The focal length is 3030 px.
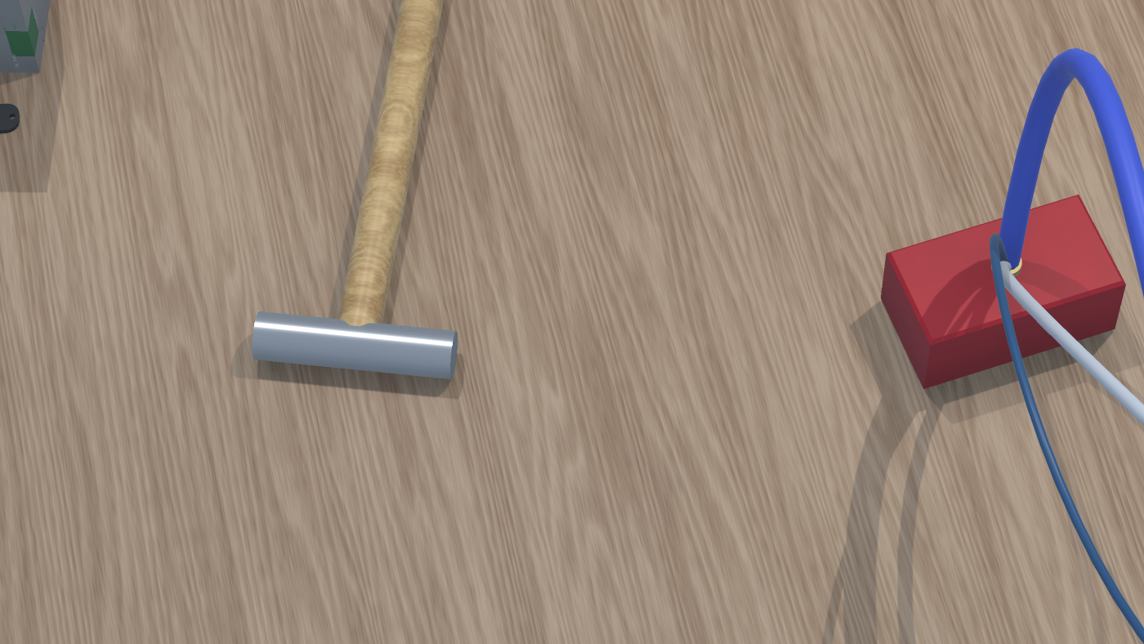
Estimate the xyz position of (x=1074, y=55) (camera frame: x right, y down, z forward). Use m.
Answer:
(0.242, -0.129, 1.462)

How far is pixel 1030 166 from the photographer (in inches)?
62.30

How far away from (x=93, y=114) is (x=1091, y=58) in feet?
2.033

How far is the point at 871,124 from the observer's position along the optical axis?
1.756 metres

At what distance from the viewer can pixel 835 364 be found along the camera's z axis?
1.672m

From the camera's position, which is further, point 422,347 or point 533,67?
point 533,67

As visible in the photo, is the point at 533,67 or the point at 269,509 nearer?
the point at 269,509

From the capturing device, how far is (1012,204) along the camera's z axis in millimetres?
1606

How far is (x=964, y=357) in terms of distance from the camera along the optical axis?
1.645 meters

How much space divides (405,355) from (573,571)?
0.153 metres

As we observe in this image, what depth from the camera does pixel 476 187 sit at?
173.9 cm

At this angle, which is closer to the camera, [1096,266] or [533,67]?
[1096,266]

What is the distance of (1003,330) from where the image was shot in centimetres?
163.5

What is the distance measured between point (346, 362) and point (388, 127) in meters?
0.152

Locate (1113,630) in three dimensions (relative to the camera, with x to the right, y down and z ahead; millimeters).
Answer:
(283, 161, 1583)

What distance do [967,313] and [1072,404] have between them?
8.3 centimetres

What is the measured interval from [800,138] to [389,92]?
0.784 feet

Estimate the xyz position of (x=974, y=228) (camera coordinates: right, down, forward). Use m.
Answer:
(0.220, -0.051, 1.657)

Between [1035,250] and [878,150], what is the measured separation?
138 mm

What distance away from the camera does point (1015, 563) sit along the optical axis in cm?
160.5

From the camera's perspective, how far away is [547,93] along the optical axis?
69.80 inches
